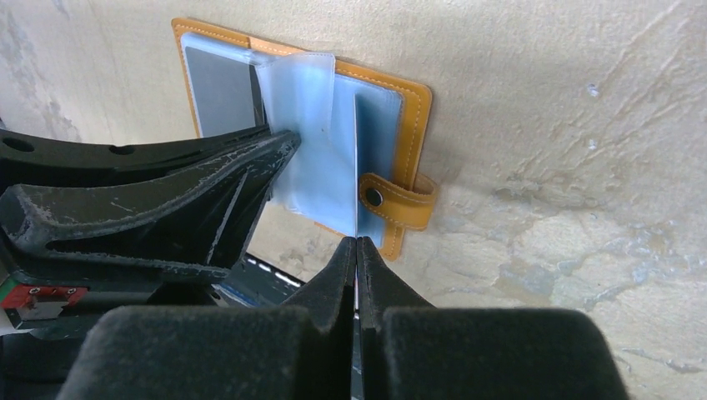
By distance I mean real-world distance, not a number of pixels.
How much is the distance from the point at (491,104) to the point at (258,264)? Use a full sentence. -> The vector from the point at (491,104) to the point at (258,264) has a length of 23.3cm.
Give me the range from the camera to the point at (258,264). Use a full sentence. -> Along the camera's viewing axis, the point at (258,264) is 30.6cm out.
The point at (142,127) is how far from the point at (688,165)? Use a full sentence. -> From the point at (688,165) to the point at (142,127) it is 34.5cm.
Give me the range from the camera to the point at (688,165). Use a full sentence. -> Seen from the camera, the point at (688,165) lies at a depth of 11.5cm.
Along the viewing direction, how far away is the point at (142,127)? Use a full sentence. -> In camera coordinates, the point at (142,127) has a depth of 29.9cm.
